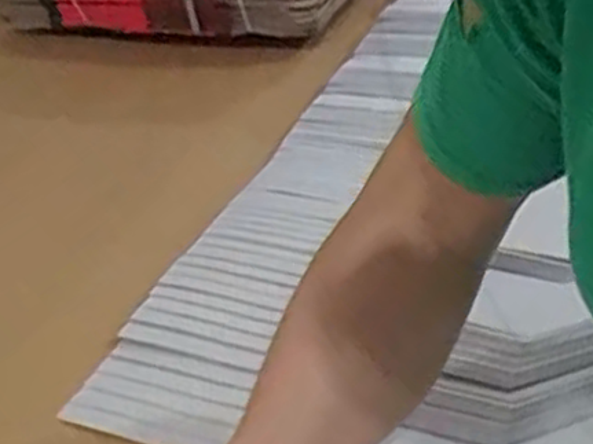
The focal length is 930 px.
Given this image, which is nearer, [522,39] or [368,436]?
[522,39]

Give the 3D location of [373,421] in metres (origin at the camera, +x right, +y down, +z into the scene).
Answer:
(0.035, 0.090, 0.421)

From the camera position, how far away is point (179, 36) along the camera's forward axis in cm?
105.8

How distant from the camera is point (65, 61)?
1067 millimetres

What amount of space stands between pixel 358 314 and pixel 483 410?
5.41 inches

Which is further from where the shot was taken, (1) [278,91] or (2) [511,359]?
(1) [278,91]

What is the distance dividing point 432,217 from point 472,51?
0.10 metres

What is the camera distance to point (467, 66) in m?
0.35

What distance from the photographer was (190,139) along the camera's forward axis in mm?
952

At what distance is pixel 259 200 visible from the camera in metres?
0.79

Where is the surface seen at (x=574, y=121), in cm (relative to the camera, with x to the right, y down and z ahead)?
(9.3, -3.4, 30.2)

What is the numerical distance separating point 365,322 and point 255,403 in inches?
2.41

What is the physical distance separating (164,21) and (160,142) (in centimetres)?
19.0

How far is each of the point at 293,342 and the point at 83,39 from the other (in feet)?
2.63

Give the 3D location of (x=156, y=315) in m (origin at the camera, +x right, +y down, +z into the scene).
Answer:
(-0.102, 0.068, 0.695)

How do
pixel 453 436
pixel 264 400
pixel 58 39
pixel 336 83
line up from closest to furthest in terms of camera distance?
pixel 264 400 < pixel 453 436 < pixel 336 83 < pixel 58 39

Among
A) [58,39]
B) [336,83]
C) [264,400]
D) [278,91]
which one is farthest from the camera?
[58,39]

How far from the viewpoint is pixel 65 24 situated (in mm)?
1087

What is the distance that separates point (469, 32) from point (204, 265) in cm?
42.8

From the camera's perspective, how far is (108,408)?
0.62 m

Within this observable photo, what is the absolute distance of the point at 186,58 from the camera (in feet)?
3.38

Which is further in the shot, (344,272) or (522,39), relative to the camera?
(344,272)

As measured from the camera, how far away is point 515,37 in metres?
0.32
